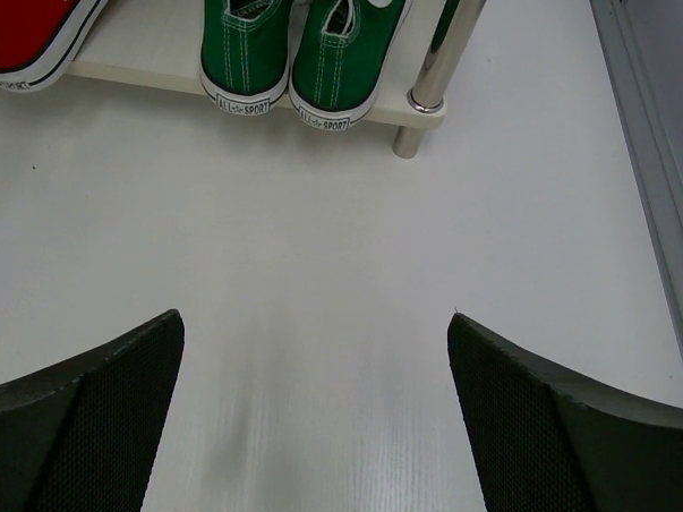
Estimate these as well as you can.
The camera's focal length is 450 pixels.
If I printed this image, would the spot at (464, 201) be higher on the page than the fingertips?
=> yes
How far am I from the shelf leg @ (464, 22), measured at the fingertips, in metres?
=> 0.252 m
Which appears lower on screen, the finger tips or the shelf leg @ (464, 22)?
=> the finger tips
